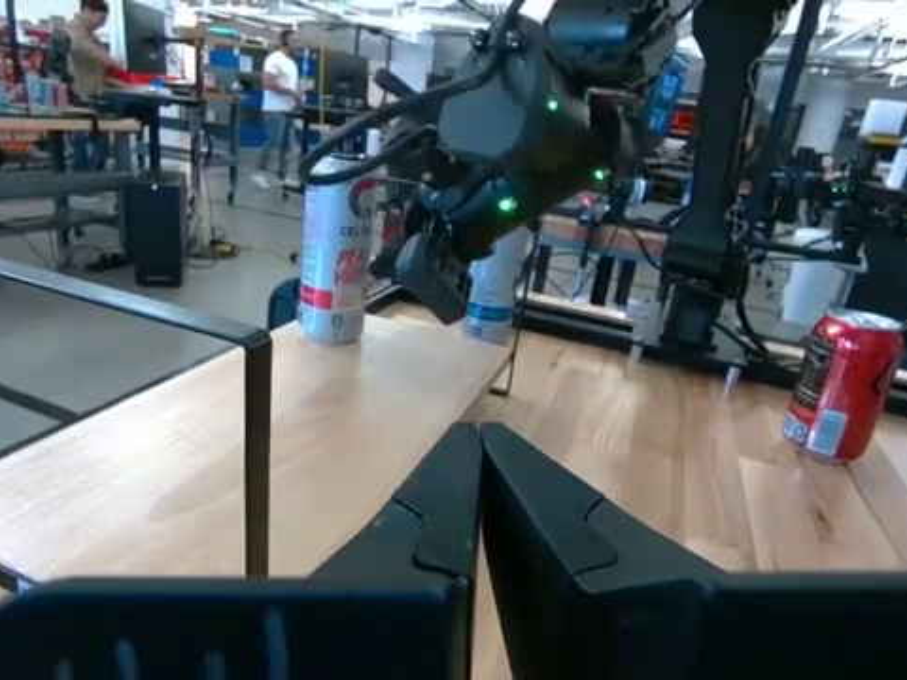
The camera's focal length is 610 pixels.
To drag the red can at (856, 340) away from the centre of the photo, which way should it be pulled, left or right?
right
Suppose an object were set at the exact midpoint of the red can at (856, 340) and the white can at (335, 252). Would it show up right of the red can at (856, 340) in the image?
no
